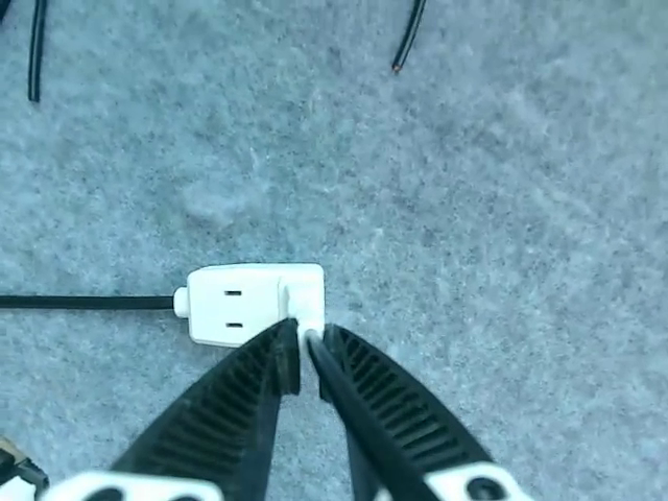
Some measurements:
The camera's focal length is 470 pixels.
Is the white two-prong plug at [303, 288] farther from the camera than pixel [63, 329], or is it the other way around?
=> Pixel [63, 329]
Find the real distance, not the image one, between the white outlet socket at [235, 303] and the grey carpet at [501, 157].
=> 11.4cm
Pixel [223, 380] is how far from the camera?
=> 10.1cm
